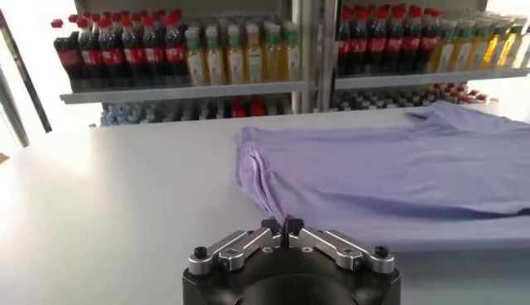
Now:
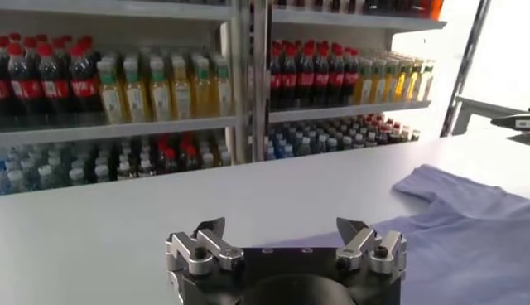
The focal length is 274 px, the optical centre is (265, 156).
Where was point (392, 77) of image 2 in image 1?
[480, 40]
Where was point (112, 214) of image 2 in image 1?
[200, 140]
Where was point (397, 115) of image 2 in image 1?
[483, 86]
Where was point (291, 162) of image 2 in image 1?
[350, 113]
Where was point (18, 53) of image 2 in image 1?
[128, 26]
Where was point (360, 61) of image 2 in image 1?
[442, 23]
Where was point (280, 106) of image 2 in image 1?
[347, 72]
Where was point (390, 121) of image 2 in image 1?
[474, 92]
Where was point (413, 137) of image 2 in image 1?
hidden
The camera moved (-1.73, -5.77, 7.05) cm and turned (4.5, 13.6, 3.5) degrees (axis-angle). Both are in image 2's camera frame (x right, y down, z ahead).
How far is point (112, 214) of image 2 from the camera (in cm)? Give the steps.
Same point in image 1: (200, 140)
Lens distortion: small
Corrected for the turn = (200, 140) rotated by (-4.5, -13.6, -3.5) degrees = (126, 168)
Parallax in y = 168 - 214 = -46 px
Pixels from centre = 168 - 156 = 12 px
Depth = (focal length * move down - pixels from centre * move ahead) / parallax = (274 * (-5.77) - 12 * 7.05) / (-46) = (-1580.98 - 84.6) / (-46) = -1665.58 / (-46) = 36.2 cm
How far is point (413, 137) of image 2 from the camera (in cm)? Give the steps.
Same point in image 1: hidden, so can't triangulate
Estimated depth: about 139.6 cm
